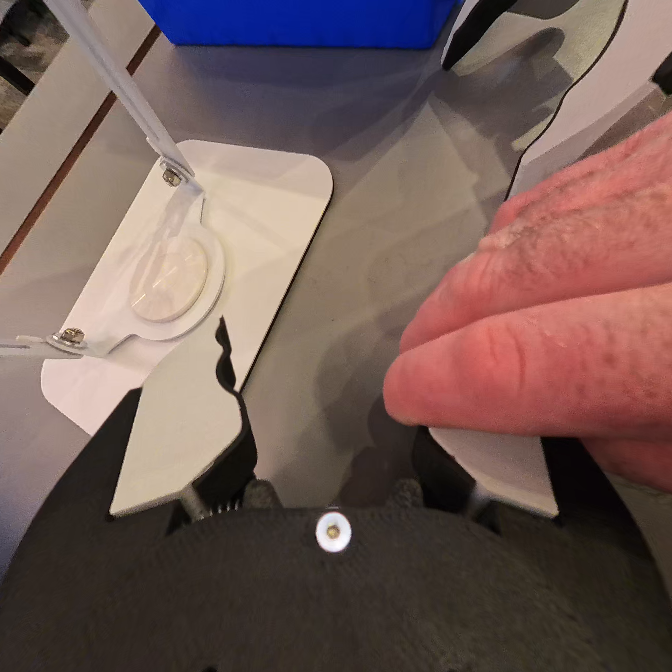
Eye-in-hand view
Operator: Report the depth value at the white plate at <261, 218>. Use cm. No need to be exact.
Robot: It's roughly 19 centimeters from the lens.
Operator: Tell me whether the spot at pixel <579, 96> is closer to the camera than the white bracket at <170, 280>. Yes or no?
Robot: Yes
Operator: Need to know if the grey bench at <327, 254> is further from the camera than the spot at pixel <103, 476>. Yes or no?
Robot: Yes
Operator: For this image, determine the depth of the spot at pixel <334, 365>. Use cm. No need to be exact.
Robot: It's roughly 15 centimeters from the lens.
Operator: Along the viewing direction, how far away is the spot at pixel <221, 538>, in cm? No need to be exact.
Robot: 5 centimeters.
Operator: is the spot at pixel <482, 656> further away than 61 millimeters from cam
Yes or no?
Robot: No
